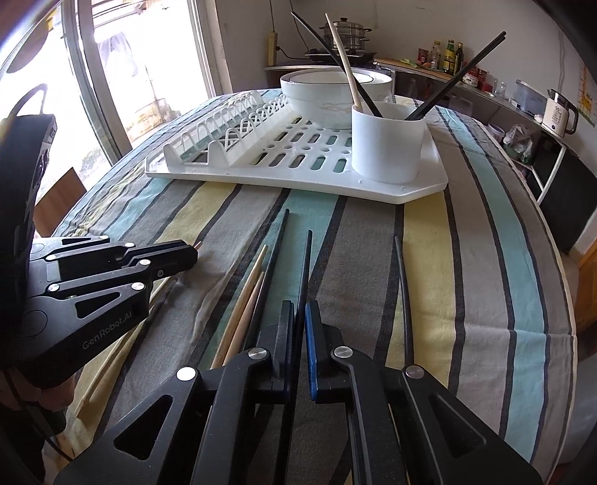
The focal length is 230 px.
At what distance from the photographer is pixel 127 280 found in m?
0.100

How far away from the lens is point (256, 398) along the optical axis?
0.209 feet

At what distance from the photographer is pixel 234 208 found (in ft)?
0.662

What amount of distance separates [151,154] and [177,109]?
3.052m

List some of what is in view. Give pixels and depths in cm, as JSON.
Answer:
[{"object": "white cylindrical holder", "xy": [388, 144], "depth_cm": 15.8}, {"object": "black chopstick", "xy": [304, 269], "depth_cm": 15.1}]

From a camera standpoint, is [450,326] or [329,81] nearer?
[450,326]

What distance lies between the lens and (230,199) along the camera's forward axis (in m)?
0.210

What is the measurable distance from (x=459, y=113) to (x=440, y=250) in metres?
0.480

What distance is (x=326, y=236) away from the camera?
17.1 cm

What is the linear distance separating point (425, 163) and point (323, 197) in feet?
0.384

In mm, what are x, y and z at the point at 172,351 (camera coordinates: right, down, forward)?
(-80, 66, 123)

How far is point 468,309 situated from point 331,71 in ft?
1.206

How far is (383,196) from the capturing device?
0.168 meters

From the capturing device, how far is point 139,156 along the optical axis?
34.2cm

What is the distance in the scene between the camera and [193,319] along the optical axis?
5.40 inches

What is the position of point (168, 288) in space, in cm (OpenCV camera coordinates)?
(-9.7, 2.9, 15.3)

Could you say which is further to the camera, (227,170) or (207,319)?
(227,170)

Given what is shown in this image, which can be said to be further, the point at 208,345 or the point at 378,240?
the point at 378,240
